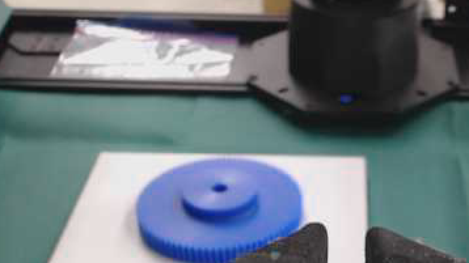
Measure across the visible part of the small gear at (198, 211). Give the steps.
Actual size ≈ 11.2 cm
Opposite edges: (136, 211), (301, 211)
Size in the image = 301 - 136 = 165 px
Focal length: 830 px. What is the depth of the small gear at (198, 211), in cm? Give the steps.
Depth = focal length · actual size / size in the image = 830 · 11.2 / 165 = 56.3 cm
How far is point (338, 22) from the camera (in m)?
0.676
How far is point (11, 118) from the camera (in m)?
0.713
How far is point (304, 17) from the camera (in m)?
0.692
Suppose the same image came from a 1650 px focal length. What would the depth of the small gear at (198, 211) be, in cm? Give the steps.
Depth = focal length · actual size / size in the image = 1650 · 11.2 / 165 = 112.0 cm
